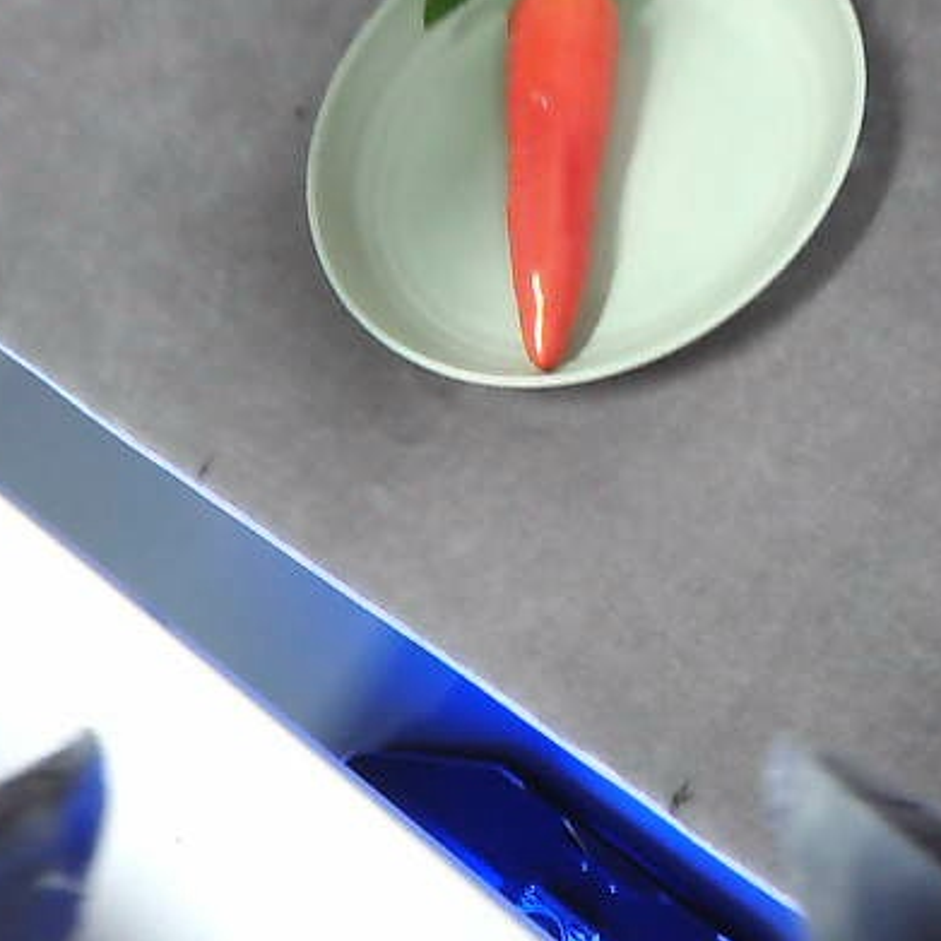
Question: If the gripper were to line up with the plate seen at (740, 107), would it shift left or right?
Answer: Right

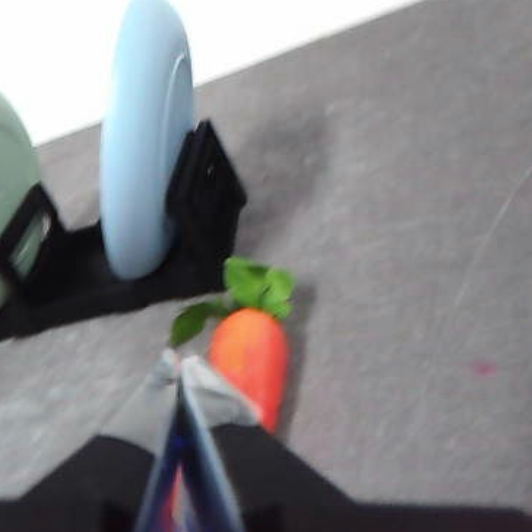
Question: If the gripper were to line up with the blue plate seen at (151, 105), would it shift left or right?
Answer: Left

